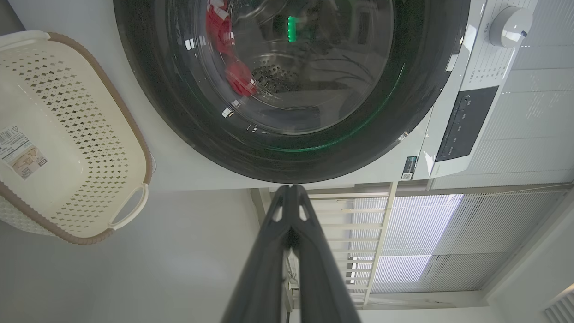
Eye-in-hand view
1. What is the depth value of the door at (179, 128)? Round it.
That's 42 cm.
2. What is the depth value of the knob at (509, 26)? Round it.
That's 32 cm.
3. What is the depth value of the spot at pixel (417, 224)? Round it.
That's 184 cm.
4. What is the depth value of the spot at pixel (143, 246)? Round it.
That's 66 cm.
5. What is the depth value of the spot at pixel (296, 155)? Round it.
That's 47 cm.
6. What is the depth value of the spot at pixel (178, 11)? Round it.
That's 36 cm.
